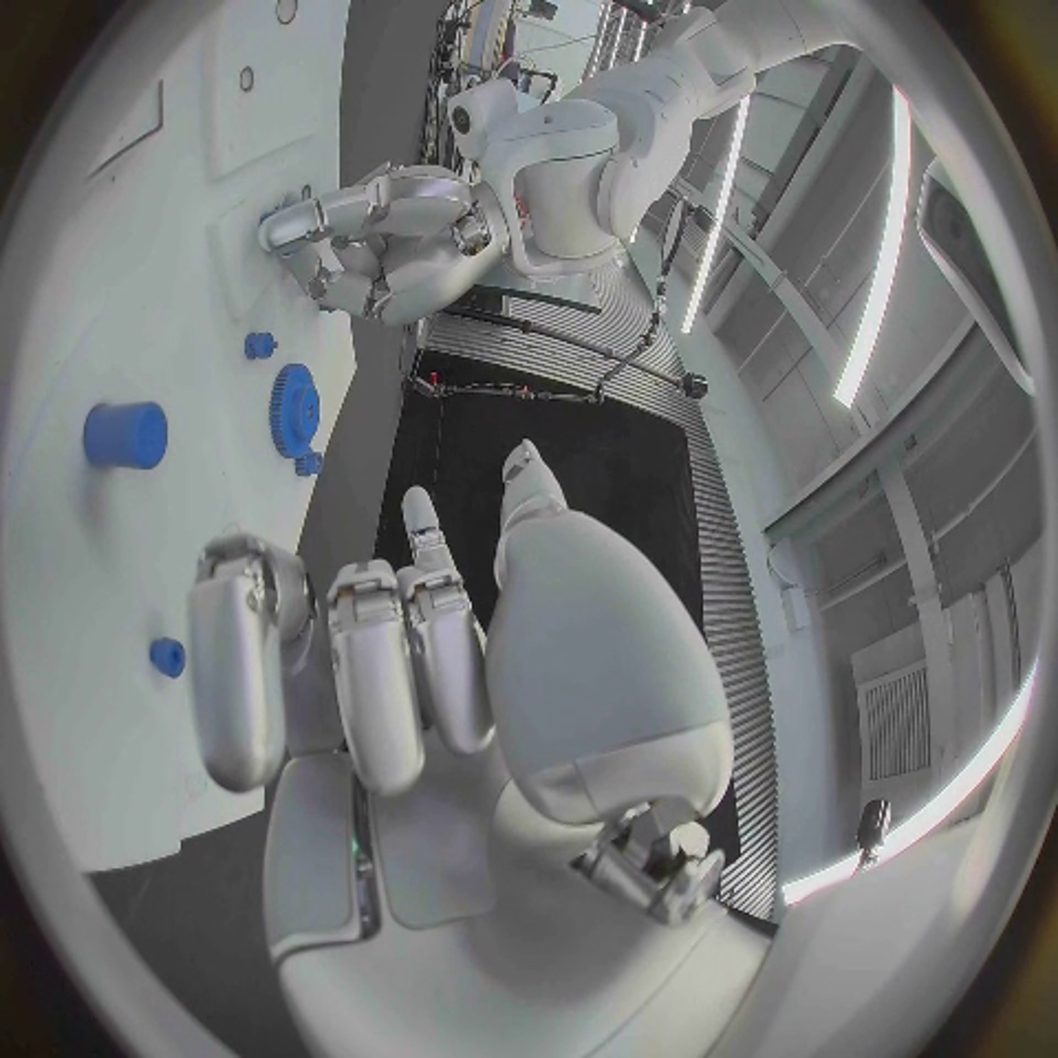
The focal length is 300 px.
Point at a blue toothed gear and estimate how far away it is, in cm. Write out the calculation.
Pixel: (296, 397)
Endpoints: (294, 364), (294, 459)
Size in pixels = 459 - 364 = 95 px
Real size ≈ 6.0 cm
Depth = focal length × real size / size in pixels = 300 × 6.0 / 95 = 18.9 cm
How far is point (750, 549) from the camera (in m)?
1.479
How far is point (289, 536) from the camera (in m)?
0.217
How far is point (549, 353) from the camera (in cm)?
119.1
